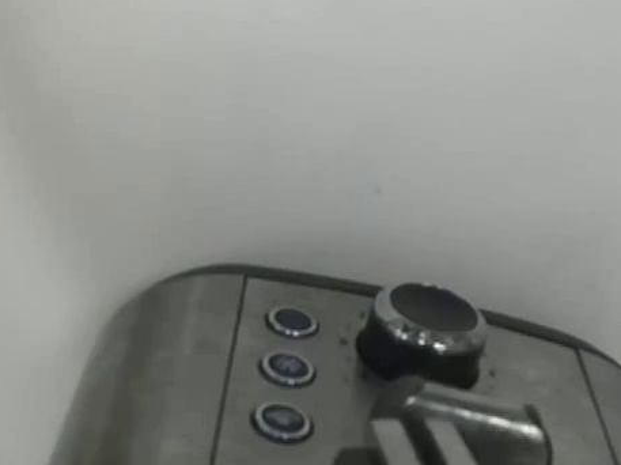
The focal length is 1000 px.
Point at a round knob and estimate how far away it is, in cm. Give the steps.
Pixel: (421, 339)
Opposite edges: (364, 326), (485, 341)
Span in pixels = √((485 - 364)² + (341 - 326)²) = 122 px
Actual span ≈ 2.5 cm
Depth = focal length · actual span / span in pixels = 1000 · 2.5 / 122 = 20.5 cm
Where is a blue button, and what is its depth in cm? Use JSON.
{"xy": [288, 369], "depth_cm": 20.4}
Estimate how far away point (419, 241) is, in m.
0.245
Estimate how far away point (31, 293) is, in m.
0.263
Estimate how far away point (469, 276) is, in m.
0.248
